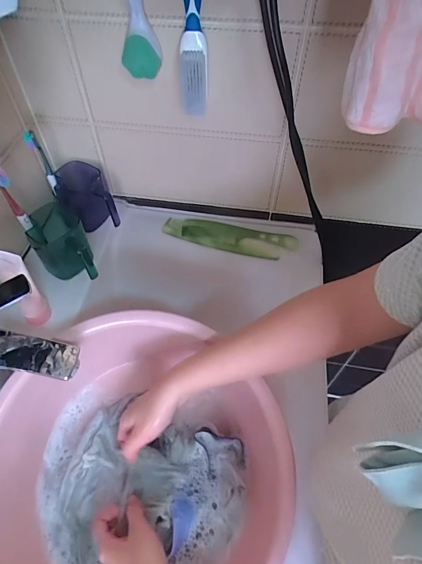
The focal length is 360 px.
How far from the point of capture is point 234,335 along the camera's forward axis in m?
0.407

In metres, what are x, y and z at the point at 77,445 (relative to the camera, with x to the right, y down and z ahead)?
(-0.186, 0.225, 0.519)

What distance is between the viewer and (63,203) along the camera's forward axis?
599 millimetres

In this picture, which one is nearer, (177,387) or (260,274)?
(177,387)

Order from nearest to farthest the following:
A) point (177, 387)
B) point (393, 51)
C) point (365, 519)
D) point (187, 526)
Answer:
1. point (393, 51)
2. point (365, 519)
3. point (177, 387)
4. point (187, 526)

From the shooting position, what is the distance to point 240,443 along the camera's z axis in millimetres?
517

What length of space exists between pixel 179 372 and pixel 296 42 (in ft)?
1.348

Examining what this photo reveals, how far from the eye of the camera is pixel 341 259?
27.71 inches

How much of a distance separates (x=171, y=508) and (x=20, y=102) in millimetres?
607

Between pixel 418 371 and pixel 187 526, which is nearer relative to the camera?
pixel 418 371

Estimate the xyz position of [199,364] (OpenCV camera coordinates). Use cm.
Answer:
(-1.3, 9.0, 41.3)

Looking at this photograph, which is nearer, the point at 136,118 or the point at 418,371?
the point at 418,371

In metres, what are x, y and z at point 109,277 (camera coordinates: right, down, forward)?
(-0.185, -0.010, 0.661)

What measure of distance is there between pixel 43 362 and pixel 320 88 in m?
0.475

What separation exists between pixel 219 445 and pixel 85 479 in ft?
0.597

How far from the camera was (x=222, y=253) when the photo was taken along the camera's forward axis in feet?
2.121

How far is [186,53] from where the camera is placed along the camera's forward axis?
427mm

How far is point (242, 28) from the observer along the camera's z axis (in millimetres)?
420

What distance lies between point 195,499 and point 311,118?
20.75 inches

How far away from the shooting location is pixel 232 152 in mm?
566

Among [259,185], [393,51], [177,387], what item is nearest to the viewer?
[393,51]

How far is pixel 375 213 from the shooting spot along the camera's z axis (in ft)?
2.039

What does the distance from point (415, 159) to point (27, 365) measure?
0.584m
